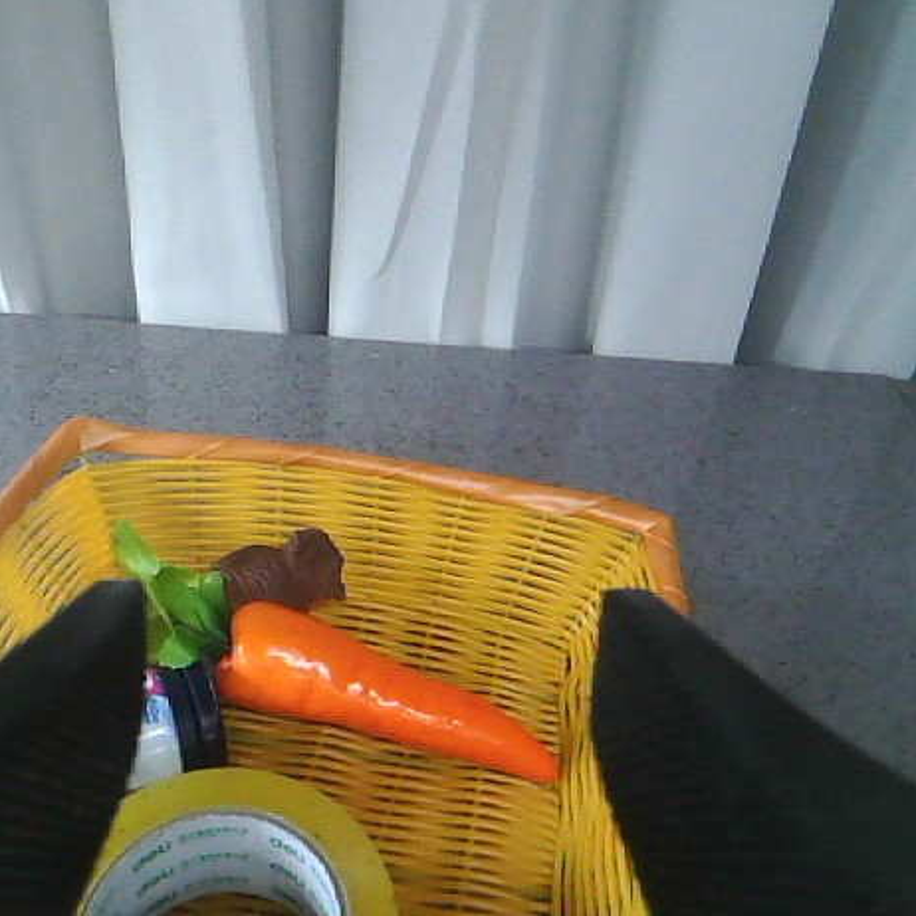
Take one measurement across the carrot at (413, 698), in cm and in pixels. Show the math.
Physical size ≈ 12.1 cm
Edge pixels: (230, 646), (527, 731)
Size in the image = √((527 − 230)² + (731 − 646)²) = 309 px
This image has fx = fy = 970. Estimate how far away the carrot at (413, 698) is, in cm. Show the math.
Distance = focal length × physical size / size in the image = 970 × 12.1 / 309 = 38.0 cm
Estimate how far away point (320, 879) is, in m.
0.313
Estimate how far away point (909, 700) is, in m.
0.447
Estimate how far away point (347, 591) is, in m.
0.456
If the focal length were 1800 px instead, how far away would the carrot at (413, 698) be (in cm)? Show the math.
Distance = focal length × physical size / size in the image = 1800 × 12.1 / 309 = 70.5 cm
